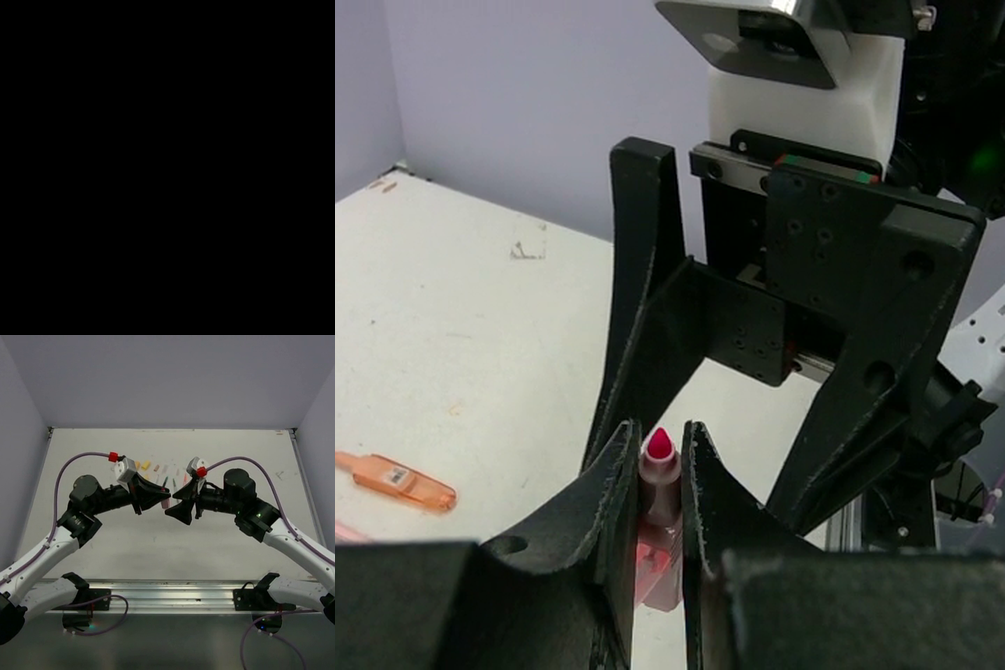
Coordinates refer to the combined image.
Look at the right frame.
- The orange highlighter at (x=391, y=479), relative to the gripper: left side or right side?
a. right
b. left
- b.
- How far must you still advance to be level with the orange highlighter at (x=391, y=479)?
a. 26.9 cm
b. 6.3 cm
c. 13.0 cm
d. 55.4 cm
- c.
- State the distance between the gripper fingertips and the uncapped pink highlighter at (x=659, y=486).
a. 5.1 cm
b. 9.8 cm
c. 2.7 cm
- c.
